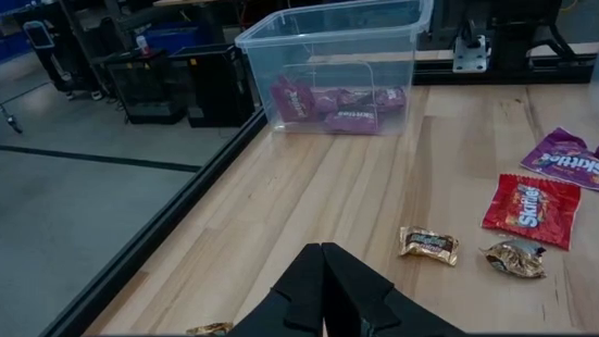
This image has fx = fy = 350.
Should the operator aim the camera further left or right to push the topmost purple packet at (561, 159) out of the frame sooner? left
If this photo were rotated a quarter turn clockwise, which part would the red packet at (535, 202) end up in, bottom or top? bottom
